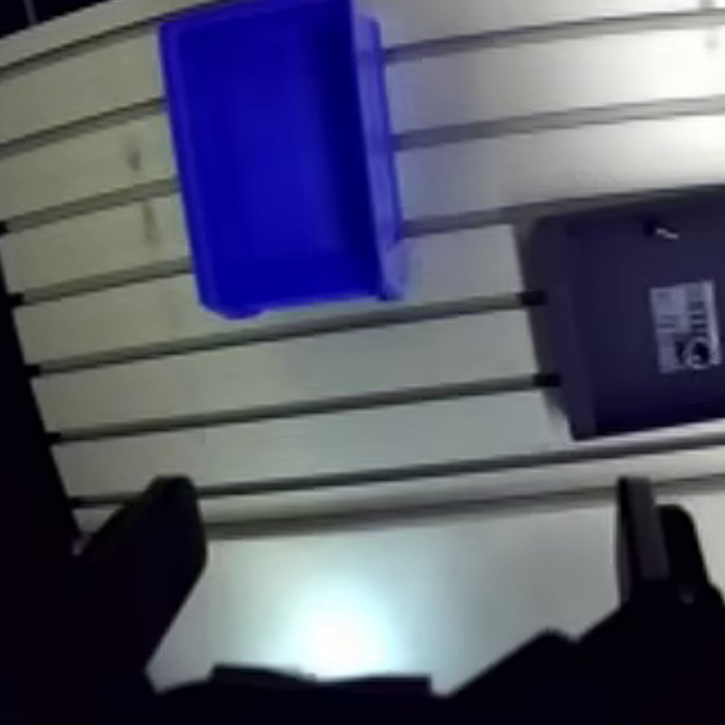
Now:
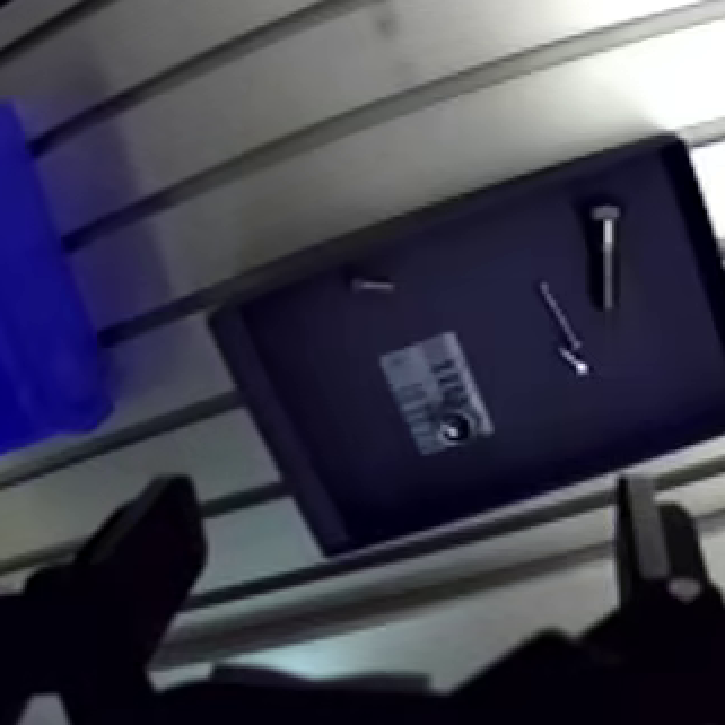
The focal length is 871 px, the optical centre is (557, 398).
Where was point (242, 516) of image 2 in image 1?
[491, 400]
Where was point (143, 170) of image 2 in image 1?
[487, 100]
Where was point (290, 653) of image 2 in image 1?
[492, 529]
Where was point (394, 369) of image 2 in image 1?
[658, 300]
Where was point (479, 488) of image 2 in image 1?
[697, 407]
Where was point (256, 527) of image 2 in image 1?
[496, 413]
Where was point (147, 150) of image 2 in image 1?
[495, 85]
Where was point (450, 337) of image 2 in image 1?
[708, 285]
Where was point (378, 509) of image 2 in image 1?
[613, 411]
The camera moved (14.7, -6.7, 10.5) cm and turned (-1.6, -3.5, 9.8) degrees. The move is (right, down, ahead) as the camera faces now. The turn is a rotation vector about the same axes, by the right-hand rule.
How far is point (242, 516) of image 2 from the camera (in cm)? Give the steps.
Same point in image 1: (491, 400)
Lens distortion: too large to triangulate
Depth by eye ≈ 41.4 cm
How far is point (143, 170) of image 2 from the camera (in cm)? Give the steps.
Same point in image 1: (487, 100)
Lens distortion: too large to triangulate
Depth by eye ≈ 35.0 cm
